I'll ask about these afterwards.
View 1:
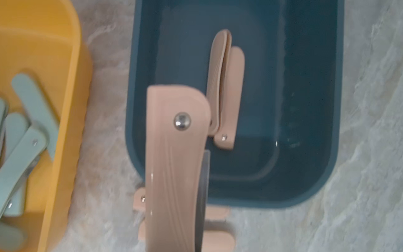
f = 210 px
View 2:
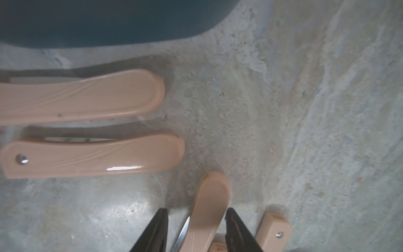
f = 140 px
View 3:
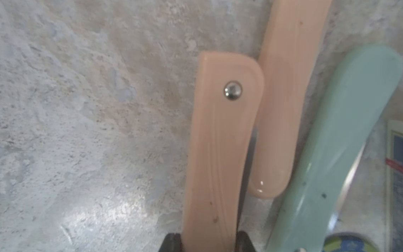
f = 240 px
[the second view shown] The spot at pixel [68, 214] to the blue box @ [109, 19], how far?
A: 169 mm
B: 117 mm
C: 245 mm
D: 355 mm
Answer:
B: 117 mm
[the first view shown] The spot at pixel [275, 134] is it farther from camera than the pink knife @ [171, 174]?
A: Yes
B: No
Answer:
A: Yes
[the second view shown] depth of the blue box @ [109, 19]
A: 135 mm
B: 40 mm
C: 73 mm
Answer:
C: 73 mm
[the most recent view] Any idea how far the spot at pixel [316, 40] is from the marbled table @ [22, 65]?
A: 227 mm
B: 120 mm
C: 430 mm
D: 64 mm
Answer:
B: 120 mm
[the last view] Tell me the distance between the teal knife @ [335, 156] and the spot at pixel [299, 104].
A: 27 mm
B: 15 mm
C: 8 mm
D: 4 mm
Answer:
A: 27 mm
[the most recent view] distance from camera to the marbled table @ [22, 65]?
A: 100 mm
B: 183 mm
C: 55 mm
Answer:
A: 100 mm
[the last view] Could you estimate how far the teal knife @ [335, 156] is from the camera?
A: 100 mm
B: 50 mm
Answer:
A: 100 mm
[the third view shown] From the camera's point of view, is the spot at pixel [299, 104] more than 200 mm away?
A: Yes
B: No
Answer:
B: No
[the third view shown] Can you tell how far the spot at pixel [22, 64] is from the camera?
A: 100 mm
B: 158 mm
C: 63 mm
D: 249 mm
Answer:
A: 100 mm
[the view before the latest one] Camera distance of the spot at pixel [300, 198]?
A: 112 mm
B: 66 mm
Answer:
A: 112 mm
